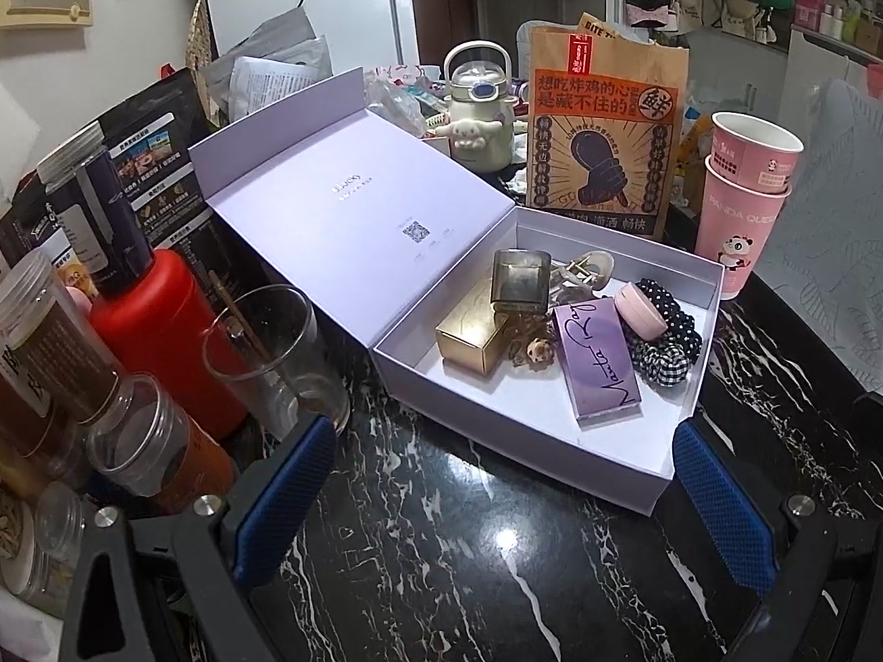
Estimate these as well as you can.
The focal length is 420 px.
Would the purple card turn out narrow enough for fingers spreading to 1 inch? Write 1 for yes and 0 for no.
0
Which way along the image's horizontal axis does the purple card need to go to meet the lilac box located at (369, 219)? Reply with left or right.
Left
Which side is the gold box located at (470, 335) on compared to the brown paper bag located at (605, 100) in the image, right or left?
Left
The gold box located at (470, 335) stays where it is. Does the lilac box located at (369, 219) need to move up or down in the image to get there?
Down
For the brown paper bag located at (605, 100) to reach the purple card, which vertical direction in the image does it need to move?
Down
